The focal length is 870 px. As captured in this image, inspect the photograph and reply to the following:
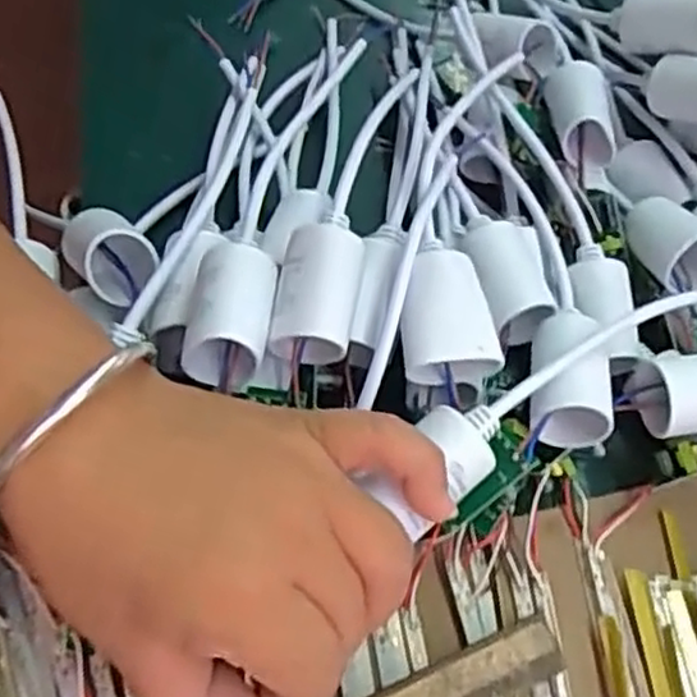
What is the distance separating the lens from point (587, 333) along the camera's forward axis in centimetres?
30.6

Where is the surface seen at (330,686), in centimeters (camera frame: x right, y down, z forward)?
(-0.4, 9.2, 23.7)

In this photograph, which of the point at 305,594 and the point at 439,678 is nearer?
the point at 305,594

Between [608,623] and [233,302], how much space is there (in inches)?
6.80

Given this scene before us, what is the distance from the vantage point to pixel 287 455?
24.9cm

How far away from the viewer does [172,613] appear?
0.23 metres

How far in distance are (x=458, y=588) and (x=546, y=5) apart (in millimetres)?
295

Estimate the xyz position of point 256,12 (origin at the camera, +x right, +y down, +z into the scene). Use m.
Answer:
(-0.048, -0.180, 0.470)

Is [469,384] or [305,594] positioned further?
[469,384]

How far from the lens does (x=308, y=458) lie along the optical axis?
253 mm

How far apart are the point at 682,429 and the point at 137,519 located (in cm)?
19.0

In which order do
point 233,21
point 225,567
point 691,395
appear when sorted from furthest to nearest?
point 233,21
point 691,395
point 225,567

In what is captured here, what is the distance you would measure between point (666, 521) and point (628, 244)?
11.5 centimetres

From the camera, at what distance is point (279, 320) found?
0.953 ft

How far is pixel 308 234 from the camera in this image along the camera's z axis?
30.1 centimetres

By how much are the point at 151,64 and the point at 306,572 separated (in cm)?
30.2

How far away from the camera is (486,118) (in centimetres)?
39.2

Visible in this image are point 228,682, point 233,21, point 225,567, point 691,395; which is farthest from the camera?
point 233,21

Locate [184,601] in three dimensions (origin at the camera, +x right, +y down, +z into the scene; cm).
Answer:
(-4.1, 6.4, 22.4)

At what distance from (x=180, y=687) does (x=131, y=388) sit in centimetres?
8.5

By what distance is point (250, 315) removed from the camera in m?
0.29

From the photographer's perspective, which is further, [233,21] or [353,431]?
[233,21]

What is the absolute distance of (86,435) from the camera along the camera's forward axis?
238 millimetres
